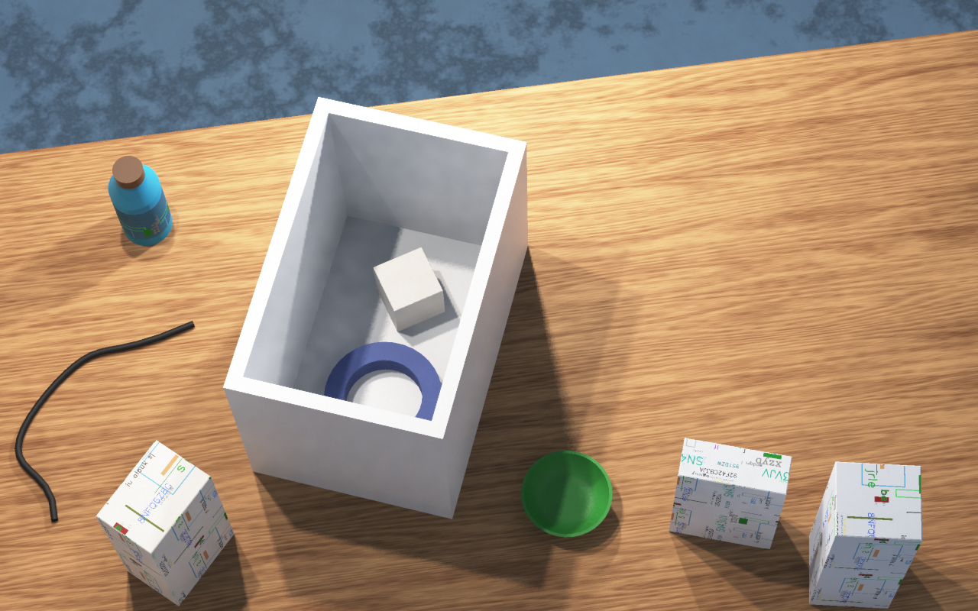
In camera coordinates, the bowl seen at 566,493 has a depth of 2.14 m.
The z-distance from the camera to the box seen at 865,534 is 1.90 m.
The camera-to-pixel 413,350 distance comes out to 2.18 m.
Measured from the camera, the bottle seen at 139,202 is 2.18 m away.
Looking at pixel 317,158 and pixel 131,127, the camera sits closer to pixel 317,158.
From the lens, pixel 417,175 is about 2.14 m away.
